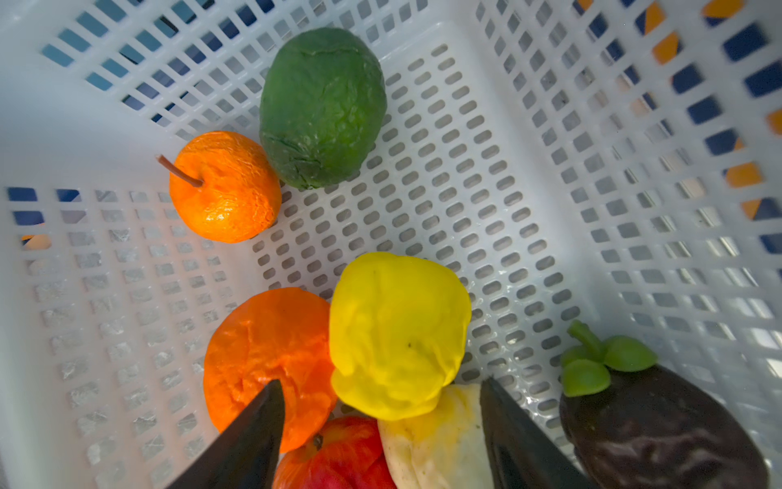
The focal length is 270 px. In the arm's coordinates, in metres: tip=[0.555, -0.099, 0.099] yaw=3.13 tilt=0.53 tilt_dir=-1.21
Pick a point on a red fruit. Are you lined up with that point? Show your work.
Red fruit: pixel (340, 461)
Where the gripper would land: (386, 376)
Offset right in the image ≈ -0.025 m
Offset up in the image ≈ -0.046 m
Image right, in the arm's axes = (cos(yaw), sin(yaw)) = (cos(3.13), sin(3.13)) = (-1.000, 0.012)
Image up, in the arm's axes = (-sin(yaw), cos(yaw)) = (-0.012, -1.000)
Move = offset right · image right + offset up · image up = -0.025 · (-1.000, 0.012) + (-0.046) · (-0.012, -1.000) = (0.026, 0.046) m
New position = tip + move = (0.555, -0.099) + (0.026, 0.046) = (0.581, -0.053) m
Length of the move = √(0.026² + 0.046²) = 0.053 m
Lined up (within 0.02 m)? 0.053 ≥ 0.02, so no
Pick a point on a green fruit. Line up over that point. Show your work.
Green fruit: pixel (324, 104)
Where the gripper would land: (386, 376)
Offset right in the image ≈ -0.029 m
Offset up in the image ≈ 0.107 m
Image right, in the arm's axes = (cos(yaw), sin(yaw)) = (cos(3.13), sin(3.13)) = (-1.000, 0.012)
Image up, in the arm's axes = (-sin(yaw), cos(yaw)) = (-0.012, -1.000)
Move = offset right · image right + offset up · image up = -0.029 · (-1.000, 0.012) + 0.107 · (-0.012, -1.000) = (0.028, -0.107) m
New position = tip + move = (0.555, -0.099) + (0.028, -0.107) = (0.583, -0.206) m
Length of the move = √(0.028² + (-0.107)²) = 0.111 m
Already lined up (within 0.02 m)? 0.111 ≥ 0.02, so no
